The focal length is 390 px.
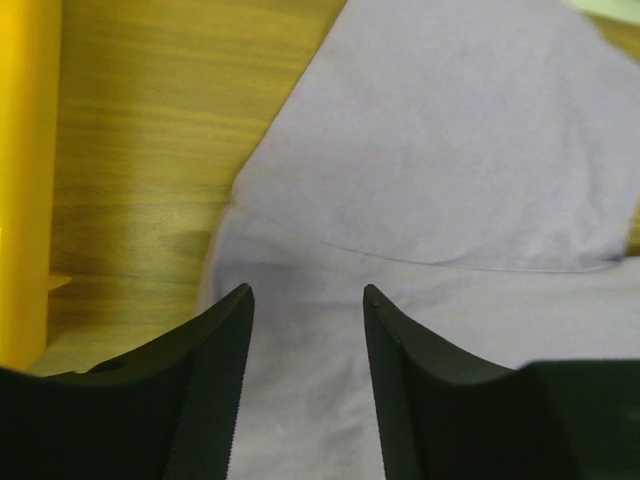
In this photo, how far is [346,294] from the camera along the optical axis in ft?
0.603

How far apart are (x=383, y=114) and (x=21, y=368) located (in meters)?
0.174

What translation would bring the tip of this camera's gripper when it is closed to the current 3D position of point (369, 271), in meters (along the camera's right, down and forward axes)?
(0.029, -0.006, 0.037)

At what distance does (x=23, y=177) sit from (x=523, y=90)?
0.709 feet

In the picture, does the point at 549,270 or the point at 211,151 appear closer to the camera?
the point at 211,151

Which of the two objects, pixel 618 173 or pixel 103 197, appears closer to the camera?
pixel 103 197

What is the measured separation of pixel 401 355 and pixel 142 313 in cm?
12.7

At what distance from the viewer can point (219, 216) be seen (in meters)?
0.169

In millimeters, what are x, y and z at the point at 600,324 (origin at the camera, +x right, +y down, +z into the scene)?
(155, 44, 216)

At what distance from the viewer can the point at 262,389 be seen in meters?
0.179

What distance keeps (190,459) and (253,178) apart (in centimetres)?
11.7

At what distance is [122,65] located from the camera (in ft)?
0.518

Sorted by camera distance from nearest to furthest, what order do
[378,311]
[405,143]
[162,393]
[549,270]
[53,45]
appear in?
[162,393] → [378,311] → [53,45] → [405,143] → [549,270]

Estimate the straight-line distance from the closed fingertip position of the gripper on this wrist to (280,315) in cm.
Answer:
3.3

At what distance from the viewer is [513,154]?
0.649 ft

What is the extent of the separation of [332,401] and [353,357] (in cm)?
2.4

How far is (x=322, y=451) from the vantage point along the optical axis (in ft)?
0.620

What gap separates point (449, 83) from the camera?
0.612 ft

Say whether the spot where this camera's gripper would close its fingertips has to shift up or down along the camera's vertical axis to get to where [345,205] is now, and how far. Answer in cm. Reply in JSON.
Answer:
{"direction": "up", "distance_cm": 3.7}

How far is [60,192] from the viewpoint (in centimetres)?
15.6

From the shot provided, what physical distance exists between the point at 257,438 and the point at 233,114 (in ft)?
0.484

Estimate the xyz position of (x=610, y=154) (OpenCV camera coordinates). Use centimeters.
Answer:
(15.5, -4.9, 20.9)

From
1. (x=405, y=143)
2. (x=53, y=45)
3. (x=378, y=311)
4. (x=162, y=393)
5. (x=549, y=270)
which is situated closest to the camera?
(x=162, y=393)

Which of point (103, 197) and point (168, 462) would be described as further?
point (103, 197)

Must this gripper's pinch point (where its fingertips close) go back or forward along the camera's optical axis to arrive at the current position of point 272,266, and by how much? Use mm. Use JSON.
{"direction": "forward", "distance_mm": 25}

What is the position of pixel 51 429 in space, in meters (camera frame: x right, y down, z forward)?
(-0.030, 0.020, 0.042)

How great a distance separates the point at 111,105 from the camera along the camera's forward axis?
158 millimetres
